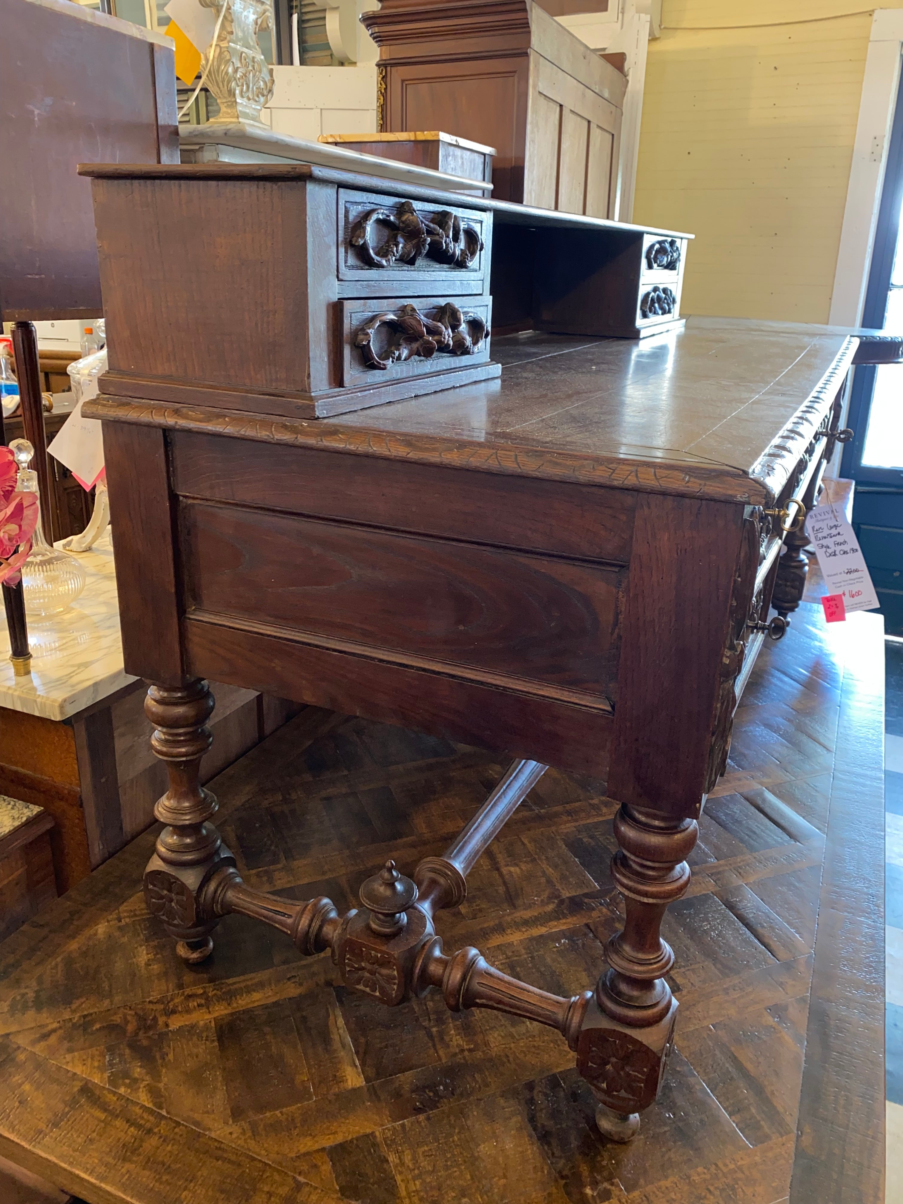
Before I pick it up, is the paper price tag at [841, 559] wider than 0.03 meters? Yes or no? Yes
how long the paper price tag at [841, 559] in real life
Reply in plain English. around 0.20 meters
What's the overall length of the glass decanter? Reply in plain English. Maybe 0.25 meters.
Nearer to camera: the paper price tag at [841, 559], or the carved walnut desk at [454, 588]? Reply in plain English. It's the carved walnut desk.
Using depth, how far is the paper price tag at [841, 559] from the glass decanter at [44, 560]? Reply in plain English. My estimate is 1.35 meters.
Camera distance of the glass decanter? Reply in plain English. 1.78 meters, roughly.
